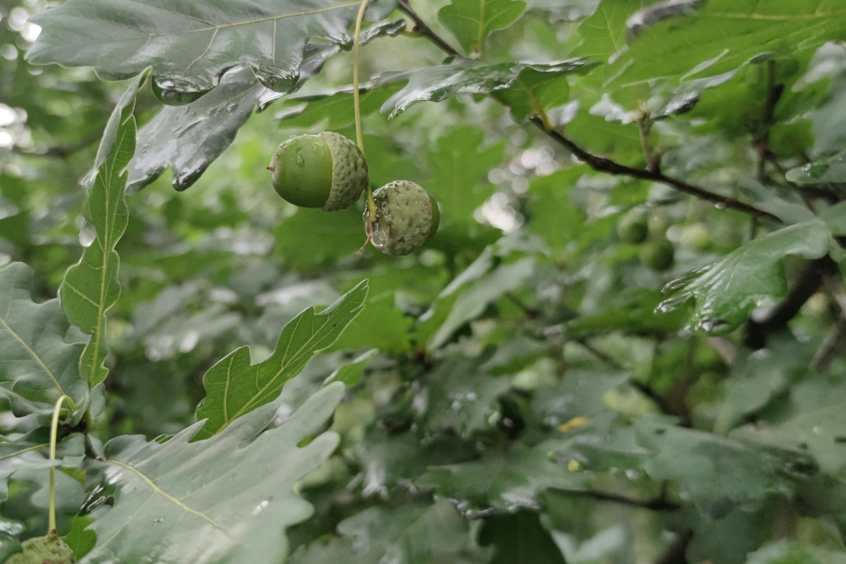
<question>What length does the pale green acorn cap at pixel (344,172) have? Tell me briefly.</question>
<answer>0.6 inches, roughly.</answer>
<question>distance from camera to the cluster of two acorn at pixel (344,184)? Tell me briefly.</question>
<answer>8.5 inches.</answer>
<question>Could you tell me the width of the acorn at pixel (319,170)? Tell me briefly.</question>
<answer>Probably around 0.6 inches.</answer>
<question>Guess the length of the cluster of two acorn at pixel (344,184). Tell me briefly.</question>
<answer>1.5 inches end to end.</answer>
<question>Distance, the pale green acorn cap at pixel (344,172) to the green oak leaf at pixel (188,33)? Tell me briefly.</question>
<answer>Around 1.7 inches, point to point.</answer>
